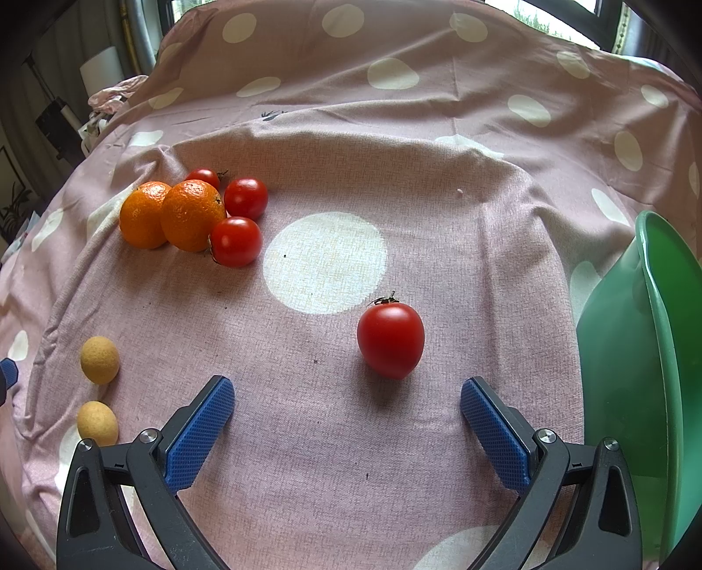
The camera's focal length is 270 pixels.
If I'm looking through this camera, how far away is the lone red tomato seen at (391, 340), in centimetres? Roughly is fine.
Roughly 10 centimetres
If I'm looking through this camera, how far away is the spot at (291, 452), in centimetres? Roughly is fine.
Roughly 10 centimetres
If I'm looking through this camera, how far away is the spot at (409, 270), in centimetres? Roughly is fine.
Roughly 14 centimetres
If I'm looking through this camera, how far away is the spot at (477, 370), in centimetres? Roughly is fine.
Roughly 11 centimetres
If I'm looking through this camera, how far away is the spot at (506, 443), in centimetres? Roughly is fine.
Roughly 7 centimetres
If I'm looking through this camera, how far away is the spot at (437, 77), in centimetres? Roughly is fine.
Roughly 25 centimetres
